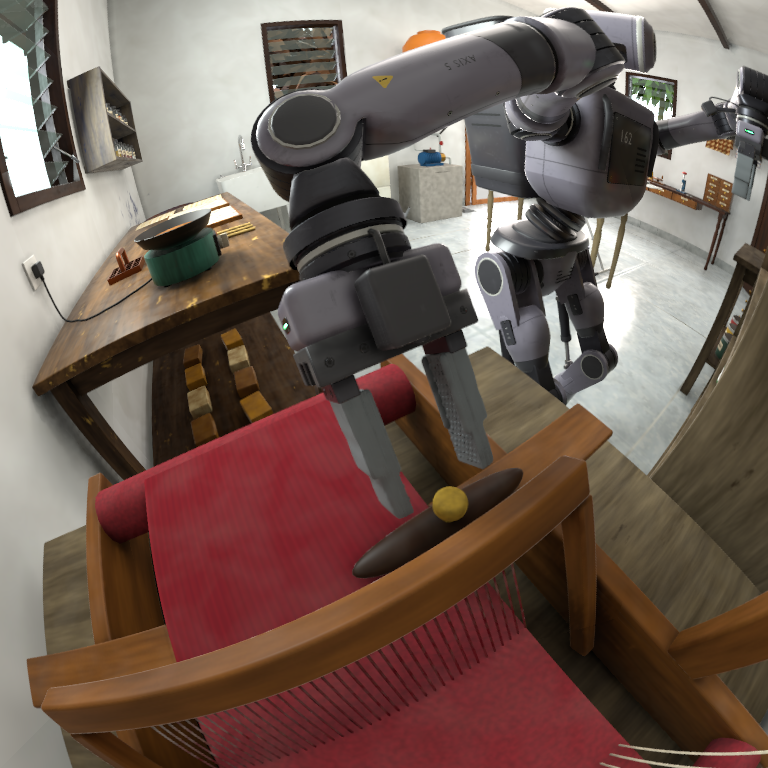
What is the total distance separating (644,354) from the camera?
1620mm

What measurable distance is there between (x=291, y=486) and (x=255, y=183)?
8.998 feet

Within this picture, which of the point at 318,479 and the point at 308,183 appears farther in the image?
the point at 318,479

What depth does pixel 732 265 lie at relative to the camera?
263.6 cm

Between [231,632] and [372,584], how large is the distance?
130 millimetres

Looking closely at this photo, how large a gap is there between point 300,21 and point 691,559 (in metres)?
4.04

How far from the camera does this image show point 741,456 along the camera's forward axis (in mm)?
263

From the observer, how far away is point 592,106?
1.274 ft

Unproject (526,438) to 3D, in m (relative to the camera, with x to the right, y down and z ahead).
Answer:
(0.183, 0.070, 0.414)

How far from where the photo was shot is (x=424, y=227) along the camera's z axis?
3334mm

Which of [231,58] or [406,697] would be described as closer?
[406,697]

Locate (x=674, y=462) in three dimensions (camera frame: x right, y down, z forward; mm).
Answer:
(424, 114, 370)

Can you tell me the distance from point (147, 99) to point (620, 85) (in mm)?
5682

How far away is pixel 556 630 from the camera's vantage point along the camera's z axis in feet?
0.78

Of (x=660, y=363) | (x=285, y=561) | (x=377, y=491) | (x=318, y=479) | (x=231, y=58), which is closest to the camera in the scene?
(x=377, y=491)

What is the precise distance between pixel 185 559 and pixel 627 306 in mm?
2721

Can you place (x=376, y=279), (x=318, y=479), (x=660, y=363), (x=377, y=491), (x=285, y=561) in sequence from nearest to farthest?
(x=376, y=279) → (x=377, y=491) → (x=285, y=561) → (x=318, y=479) → (x=660, y=363)

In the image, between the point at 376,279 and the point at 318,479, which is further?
the point at 318,479

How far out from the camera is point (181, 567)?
208mm

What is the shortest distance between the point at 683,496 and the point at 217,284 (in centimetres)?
94.0

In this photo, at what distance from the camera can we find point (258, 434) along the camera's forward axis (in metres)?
0.31

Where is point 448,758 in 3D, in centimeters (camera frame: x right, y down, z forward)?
(3.7, 21.3, 11.0)

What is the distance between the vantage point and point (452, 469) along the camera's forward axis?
0.35 metres
